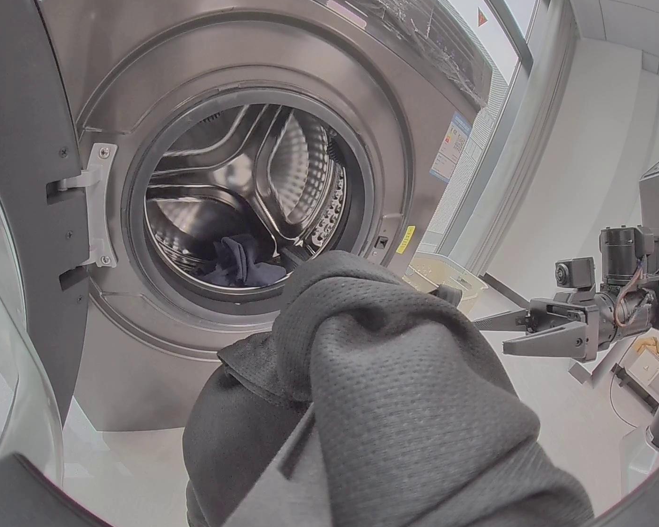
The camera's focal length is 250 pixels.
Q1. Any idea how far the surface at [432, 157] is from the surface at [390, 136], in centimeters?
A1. 8.9 centimeters

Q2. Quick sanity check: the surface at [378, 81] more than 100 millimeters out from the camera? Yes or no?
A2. yes

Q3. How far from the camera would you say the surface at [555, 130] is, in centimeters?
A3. 150.4 centimeters

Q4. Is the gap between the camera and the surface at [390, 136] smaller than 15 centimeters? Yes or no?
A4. no

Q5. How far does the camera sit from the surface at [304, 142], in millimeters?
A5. 544 millimeters

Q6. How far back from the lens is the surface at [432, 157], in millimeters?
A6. 341 millimeters

